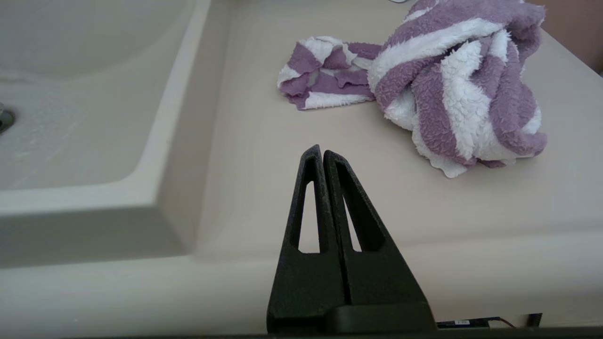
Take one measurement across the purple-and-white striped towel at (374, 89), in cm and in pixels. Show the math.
Actual size ~ 18.8 cm
Opposite edges: (281, 91), (527, 87)
Apparent size = sqrt((527 - 281)**2 + (91 - 87)**2) = 246 px
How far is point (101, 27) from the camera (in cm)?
35.6
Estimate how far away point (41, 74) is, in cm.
39.1
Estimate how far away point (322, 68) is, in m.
0.297
